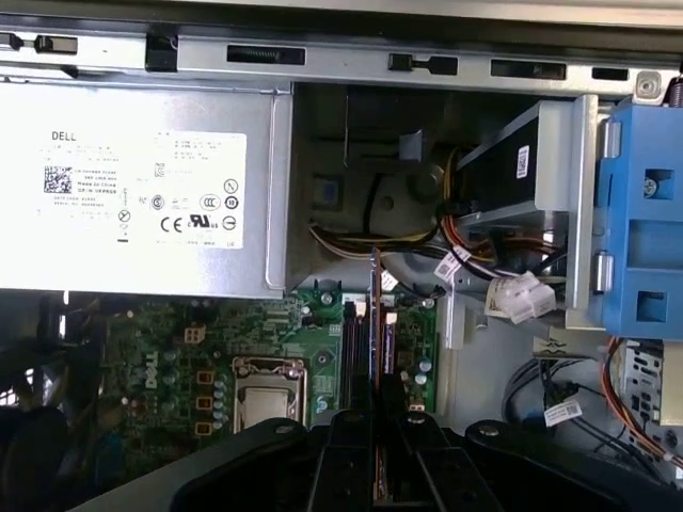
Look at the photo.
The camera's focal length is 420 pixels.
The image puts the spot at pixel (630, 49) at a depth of 0.14 metres.
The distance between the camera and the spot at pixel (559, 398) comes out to 0.30 metres.
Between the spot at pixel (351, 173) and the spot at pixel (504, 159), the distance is 0.14 metres.
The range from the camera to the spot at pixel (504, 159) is 0.19 metres.
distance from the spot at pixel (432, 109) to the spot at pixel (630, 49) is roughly 0.07 metres
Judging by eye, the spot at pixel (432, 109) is 0.16 metres from the camera.
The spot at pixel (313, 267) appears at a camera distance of 0.31 metres.
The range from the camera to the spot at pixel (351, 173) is 0.31 metres.
